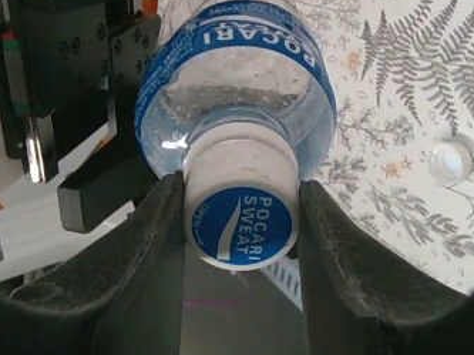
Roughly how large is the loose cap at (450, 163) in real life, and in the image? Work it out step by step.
Physical size ≈ 3.2 cm
Edges: (450, 141), (450, 184)
Size in the image = 184 − 141 = 43 px
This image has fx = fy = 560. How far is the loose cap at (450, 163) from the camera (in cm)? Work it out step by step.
Distance from the camera = focal length × physical size ÷ size in the image = 560 × 3.2 ÷ 43 = 41.7 cm
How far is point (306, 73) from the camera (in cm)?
16.8
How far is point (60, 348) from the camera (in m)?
0.05
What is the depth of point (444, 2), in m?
0.40
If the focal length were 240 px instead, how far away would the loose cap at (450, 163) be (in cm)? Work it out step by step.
Distance from the camera = focal length × physical size ÷ size in the image = 240 × 3.2 ÷ 43 = 17.9 cm
